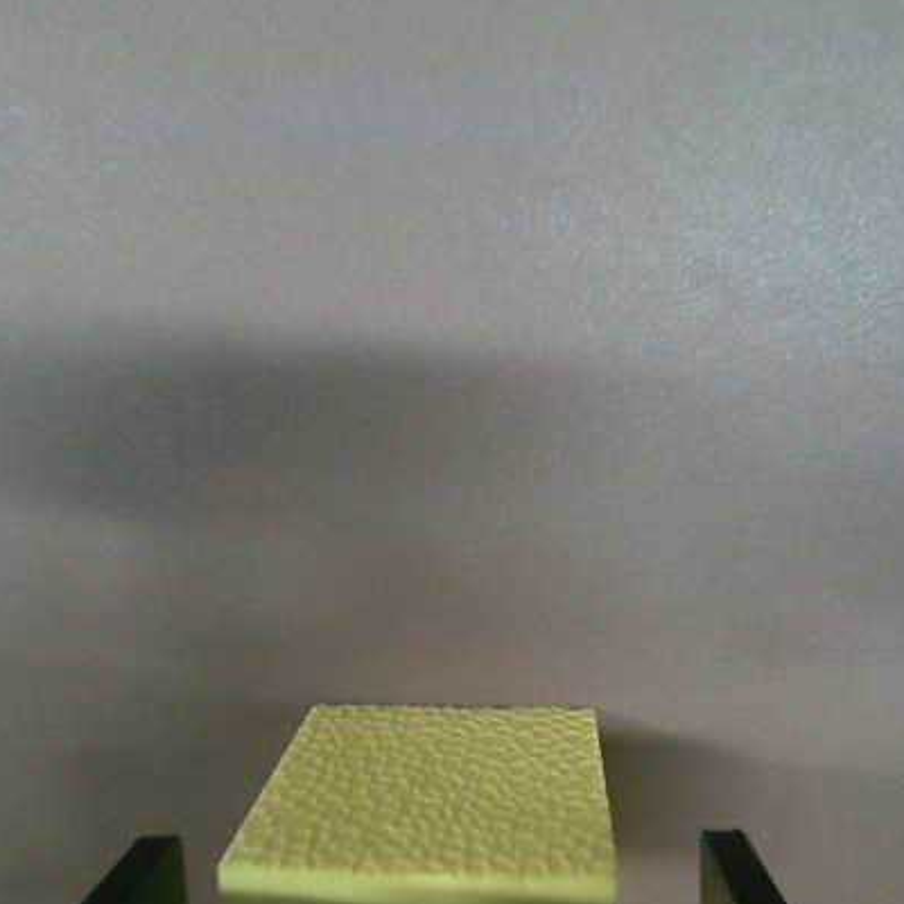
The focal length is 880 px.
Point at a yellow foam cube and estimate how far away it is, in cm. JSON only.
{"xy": [419, 878], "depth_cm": 12.5}
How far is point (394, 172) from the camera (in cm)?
15.8
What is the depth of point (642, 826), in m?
0.19
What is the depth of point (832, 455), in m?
0.17
